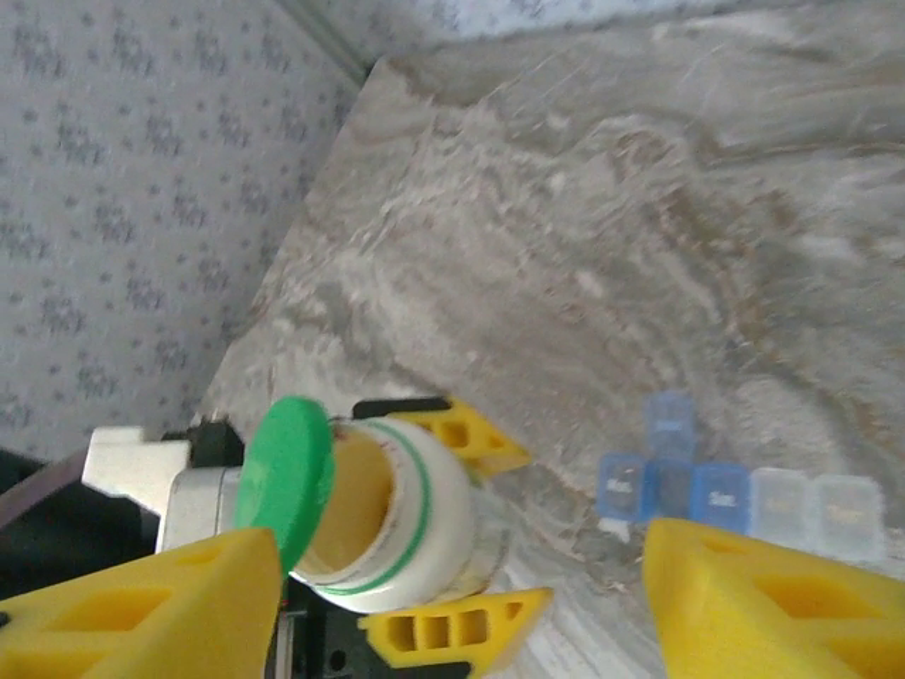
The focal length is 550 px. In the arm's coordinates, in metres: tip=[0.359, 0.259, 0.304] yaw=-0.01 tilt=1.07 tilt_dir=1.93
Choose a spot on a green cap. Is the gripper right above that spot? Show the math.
Green cap: at (287, 470)
Spot straight below the gripper: (744, 613)
Offset right in the image ≈ -0.035 m
Offset up in the image ≈ 0.017 m
Image right, in the arm's axes = (cos(yaw), sin(yaw)) = (cos(-0.01), sin(-0.01)) = (1.000, -0.010)
Image up, in the arm's axes = (-sin(yaw), cos(yaw)) = (0.010, 1.000)
Move = offset right × image right + offset up × image up = -0.035 × (1.000, -0.010) + 0.017 × (0.010, 1.000) = (-0.035, 0.017) m
Target = tip + move = (0.359, 0.259) + (-0.035, 0.017) = (0.324, 0.276) m
Distance to move = √((-0.035)² + 0.017²) = 0.039 m
Lined up (within 0.02 m)? 0.039 ≥ 0.02, so no
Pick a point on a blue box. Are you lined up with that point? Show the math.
Blue box: at (721, 487)
Spot straight below the gripper: (744, 613)
Offset right in the image ≈ 0.007 m (measured in the arm's xy plane; from this camera angle, the point appears left of the landing spot)
Offset up in the image ≈ 0.062 m
Image right, in the arm's axes = (cos(yaw), sin(yaw)) = (cos(-0.01), sin(-0.01)) = (1.000, -0.010)
Image up, in the arm's axes = (-sin(yaw), cos(yaw)) = (0.010, 1.000)
Move = offset right × image right + offset up × image up = 0.007 × (1.000, -0.010) + 0.062 × (0.010, 1.000) = (0.008, 0.062) m
Target = tip + move = (0.359, 0.259) + (0.008, 0.062) = (0.367, 0.321) m
Distance to move = √(0.008² + 0.062²) = 0.063 m
Lined up (within 0.02 m)? 0.063 ≥ 0.02, so no
